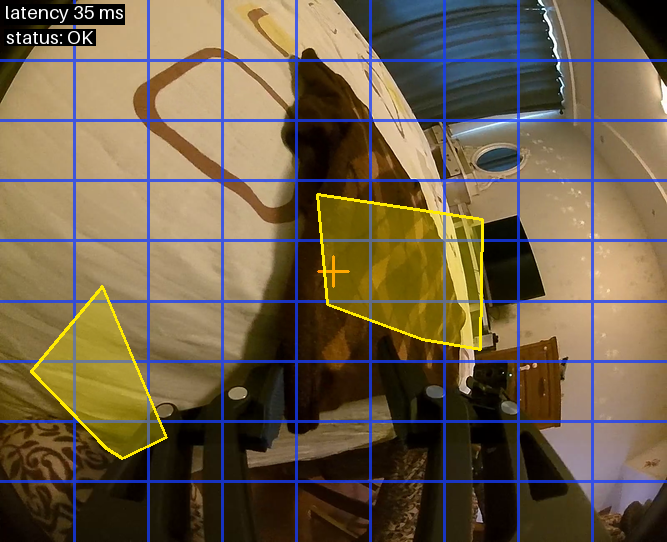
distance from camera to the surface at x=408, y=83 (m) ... 2.22
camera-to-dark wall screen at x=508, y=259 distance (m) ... 1.82
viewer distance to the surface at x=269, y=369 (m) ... 0.09
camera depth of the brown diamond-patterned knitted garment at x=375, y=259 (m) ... 0.18
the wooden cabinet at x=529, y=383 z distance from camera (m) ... 1.22
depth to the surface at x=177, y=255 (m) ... 0.07
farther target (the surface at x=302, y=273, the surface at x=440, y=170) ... surface at x=440, y=170
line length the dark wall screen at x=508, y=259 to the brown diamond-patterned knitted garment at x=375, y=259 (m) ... 2.19
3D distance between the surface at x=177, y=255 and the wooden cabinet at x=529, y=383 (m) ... 1.88
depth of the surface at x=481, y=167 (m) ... 2.52
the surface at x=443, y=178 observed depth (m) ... 2.29
